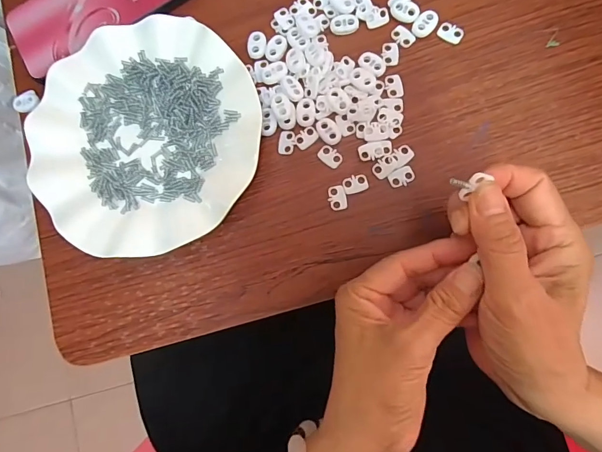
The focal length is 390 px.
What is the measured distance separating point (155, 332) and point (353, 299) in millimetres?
163

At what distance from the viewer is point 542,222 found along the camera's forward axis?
21.4cm

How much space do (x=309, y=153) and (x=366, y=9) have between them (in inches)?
4.95

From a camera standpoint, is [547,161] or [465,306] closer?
[465,306]

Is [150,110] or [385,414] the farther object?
[150,110]

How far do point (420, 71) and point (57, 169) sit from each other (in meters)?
0.298

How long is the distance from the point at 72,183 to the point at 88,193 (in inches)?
0.60

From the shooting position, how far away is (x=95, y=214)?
29.5cm

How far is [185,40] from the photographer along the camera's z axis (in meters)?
0.295

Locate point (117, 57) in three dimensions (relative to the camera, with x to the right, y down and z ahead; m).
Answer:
(-0.152, -0.139, 0.302)

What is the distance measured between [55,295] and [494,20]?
41.3 centimetres

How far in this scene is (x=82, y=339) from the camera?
0.305 meters

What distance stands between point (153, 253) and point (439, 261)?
19.4 centimetres

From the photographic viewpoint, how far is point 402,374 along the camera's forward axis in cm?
20.7

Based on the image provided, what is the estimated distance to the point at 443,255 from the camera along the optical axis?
0.231 meters

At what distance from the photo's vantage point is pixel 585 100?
0.287 m

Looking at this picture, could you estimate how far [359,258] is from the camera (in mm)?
292

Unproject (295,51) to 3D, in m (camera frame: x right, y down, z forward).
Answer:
(-0.005, -0.141, 0.299)

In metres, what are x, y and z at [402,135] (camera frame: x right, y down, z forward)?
(0.077, -0.070, 0.294)

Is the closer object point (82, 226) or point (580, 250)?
point (580, 250)

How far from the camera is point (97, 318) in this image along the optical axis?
0.305 meters
